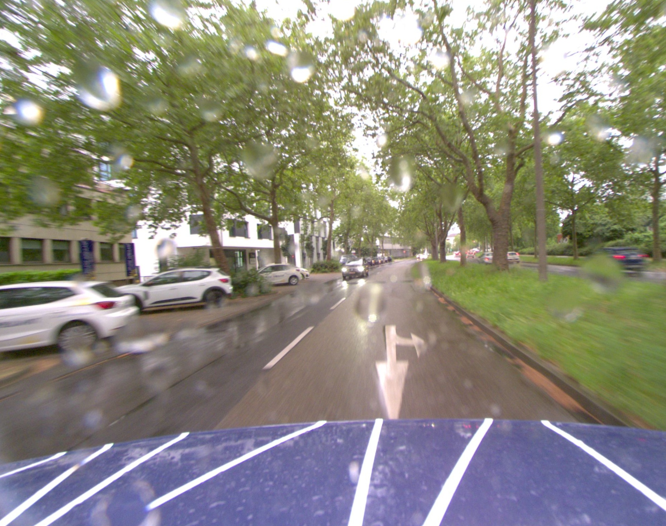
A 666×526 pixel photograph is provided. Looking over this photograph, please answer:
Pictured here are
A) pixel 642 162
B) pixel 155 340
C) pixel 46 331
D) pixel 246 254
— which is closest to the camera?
pixel 46 331

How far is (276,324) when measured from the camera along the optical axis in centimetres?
916

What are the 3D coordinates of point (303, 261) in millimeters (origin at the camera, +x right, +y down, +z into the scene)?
(-4670, -345, 60369)

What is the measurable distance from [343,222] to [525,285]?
133 feet

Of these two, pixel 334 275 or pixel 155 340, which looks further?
pixel 334 275

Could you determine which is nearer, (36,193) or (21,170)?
(21,170)

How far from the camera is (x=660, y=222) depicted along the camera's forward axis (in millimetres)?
18818

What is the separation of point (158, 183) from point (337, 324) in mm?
14373

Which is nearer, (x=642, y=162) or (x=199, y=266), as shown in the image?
(x=199, y=266)

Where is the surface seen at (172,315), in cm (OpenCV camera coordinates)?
(-560, 186, 1270)

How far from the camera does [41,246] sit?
823 inches

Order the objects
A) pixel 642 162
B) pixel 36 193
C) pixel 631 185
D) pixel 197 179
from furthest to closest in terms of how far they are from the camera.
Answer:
pixel 631 185, pixel 642 162, pixel 197 179, pixel 36 193

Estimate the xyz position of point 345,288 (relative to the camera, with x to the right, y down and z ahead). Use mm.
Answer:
(857, 1383, 17497)

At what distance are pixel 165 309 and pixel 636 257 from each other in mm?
23120

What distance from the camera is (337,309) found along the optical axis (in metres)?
10.8

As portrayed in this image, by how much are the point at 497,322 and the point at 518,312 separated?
3.66ft

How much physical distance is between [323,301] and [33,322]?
27.1 feet

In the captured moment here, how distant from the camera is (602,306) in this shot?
599 cm

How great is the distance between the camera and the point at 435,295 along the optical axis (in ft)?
40.6

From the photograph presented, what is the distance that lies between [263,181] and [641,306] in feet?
61.2

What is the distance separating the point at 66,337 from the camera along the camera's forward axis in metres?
7.23

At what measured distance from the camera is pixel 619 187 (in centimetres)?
2211

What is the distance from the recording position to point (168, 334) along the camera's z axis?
9152 mm
